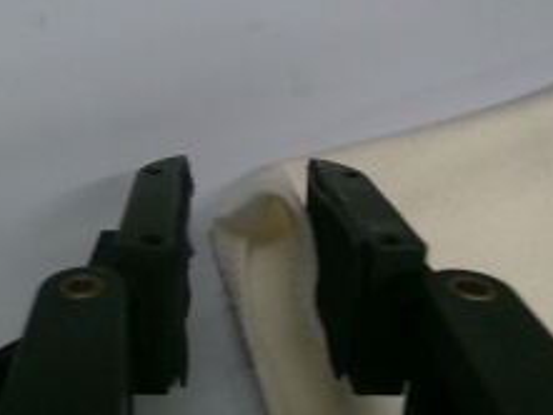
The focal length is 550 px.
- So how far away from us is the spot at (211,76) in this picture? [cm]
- It's 13.0 cm away.
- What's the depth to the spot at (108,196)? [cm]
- About 11.0 cm from the camera.
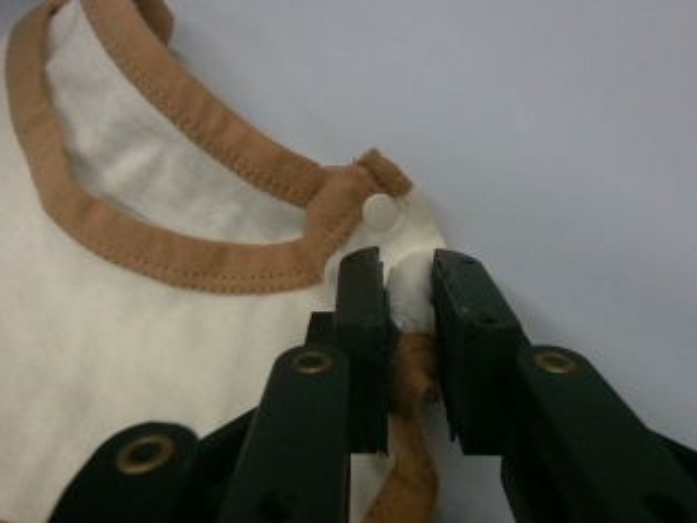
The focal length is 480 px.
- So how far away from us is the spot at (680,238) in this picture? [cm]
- It's 11.7 cm away.
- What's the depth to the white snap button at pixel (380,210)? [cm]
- About 9.5 cm from the camera.
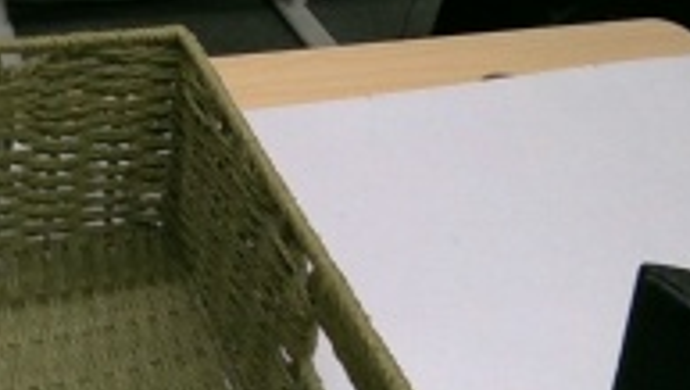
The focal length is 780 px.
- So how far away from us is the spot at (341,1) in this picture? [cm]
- It's 216.5 cm away.
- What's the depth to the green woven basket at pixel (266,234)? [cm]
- About 27.4 cm from the camera.
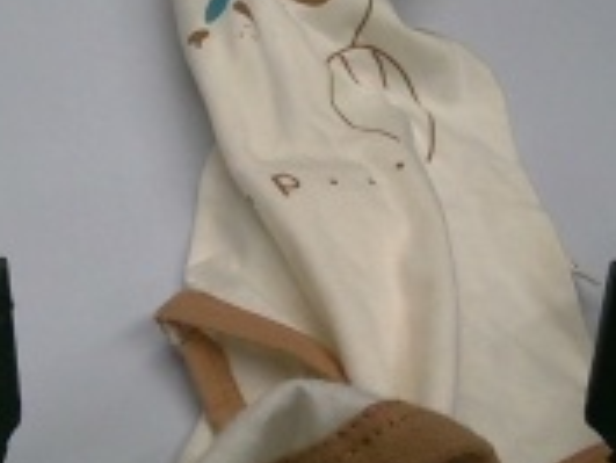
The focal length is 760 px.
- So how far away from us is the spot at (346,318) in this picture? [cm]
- It's 19.2 cm away.
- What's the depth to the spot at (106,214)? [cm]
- About 22.0 cm from the camera.
